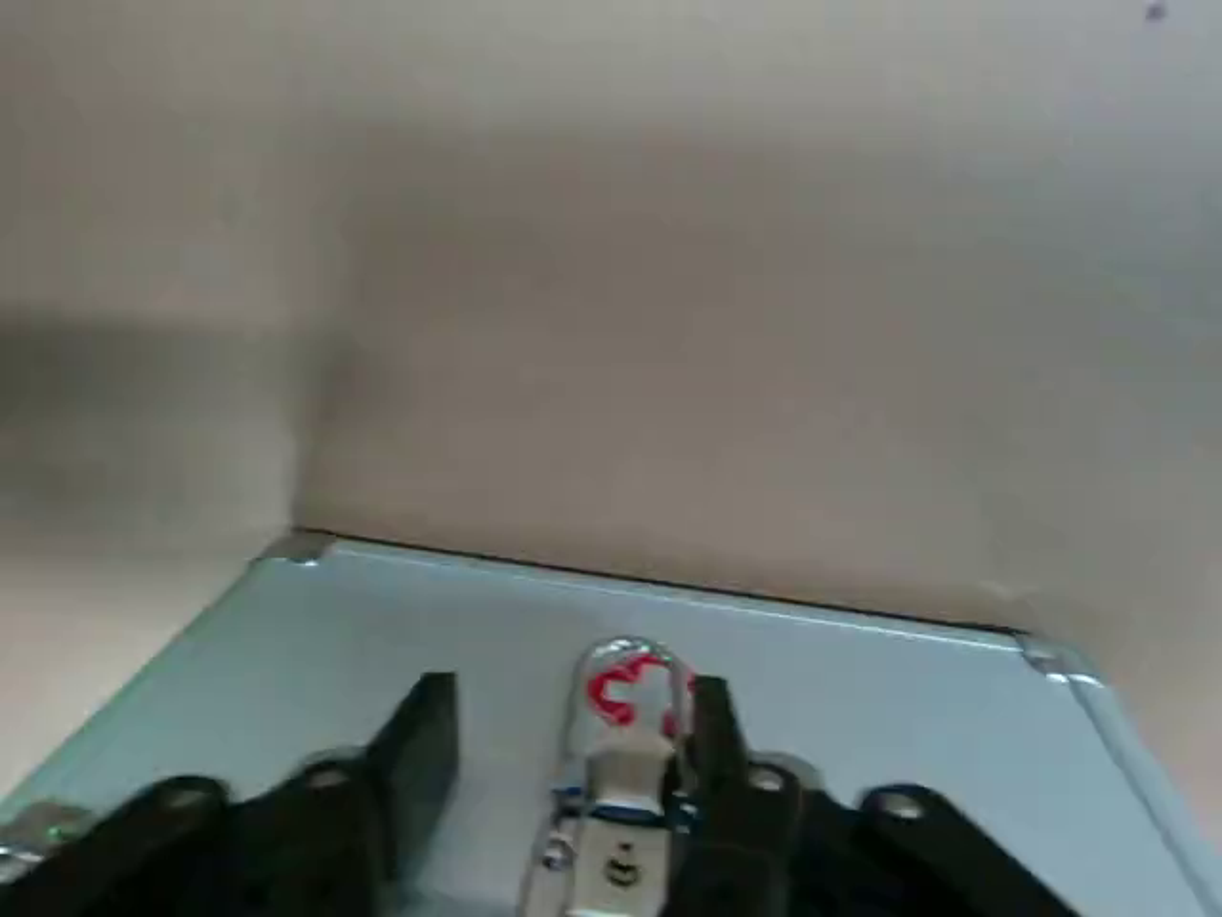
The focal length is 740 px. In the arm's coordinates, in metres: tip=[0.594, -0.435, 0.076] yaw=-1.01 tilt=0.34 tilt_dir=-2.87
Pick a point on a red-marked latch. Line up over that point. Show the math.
Red-marked latch: pixel (631, 696)
Going straight down, the gripper lands at: (615, 527)
Gap right in the image ≈ 0.011 m
Gap up in the image ≈ -0.009 m
Image right, in the arm's axes = (cos(yaw), sin(yaw)) = (cos(-1.01), sin(-1.01)) = (0.532, -0.847)
Image up, in the arm's axes = (-sin(yaw), cos(yaw)) = (0.847, 0.532)
Move = gap right × image right + gap up × image up = 0.011 × (0.532, -0.847) + (-0.009) × (0.847, 0.532) = (-0.002, -0.014) m
Goal = tip + move = (0.594, -0.435) + (-0.002, -0.014) = (0.592, -0.449) m
Distance to move = √((-0.002)² + (-0.014)²) = 0.014 m
Lined up before the move (within 0.02 m)? 0.014 < 0.02, so yes
